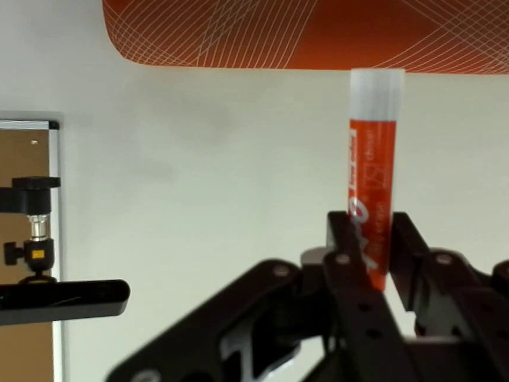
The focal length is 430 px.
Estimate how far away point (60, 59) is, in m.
1.007
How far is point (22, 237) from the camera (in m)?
1.051
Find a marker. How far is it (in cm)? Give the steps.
Location: (372, 173)
Endpoints: (349, 176), (392, 180)
Apparent size = sqrt((392 - 349)**2 + (180 - 176)**2) = 43 px
Physical size ~ 1.5 cm
Distance = focal length * physical size / apparent size = 430 * 1.5 / 43 = 15.0 cm
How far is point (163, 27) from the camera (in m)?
0.870
